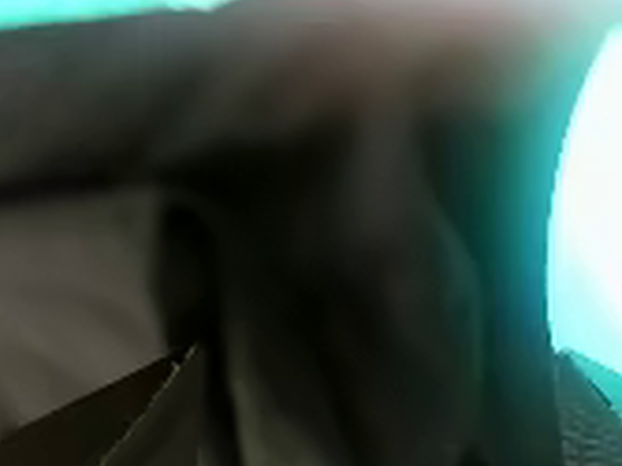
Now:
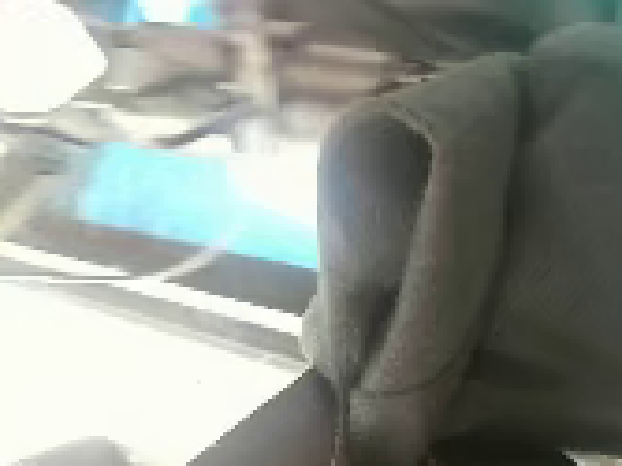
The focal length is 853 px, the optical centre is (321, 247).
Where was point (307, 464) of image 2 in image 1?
on the gripper
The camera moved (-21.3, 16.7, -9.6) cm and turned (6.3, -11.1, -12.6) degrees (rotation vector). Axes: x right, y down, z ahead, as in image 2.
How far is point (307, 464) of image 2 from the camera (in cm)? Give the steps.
Match in image 1: it moves with the camera, so can't triangulate
Depth ≈ 11.3 cm
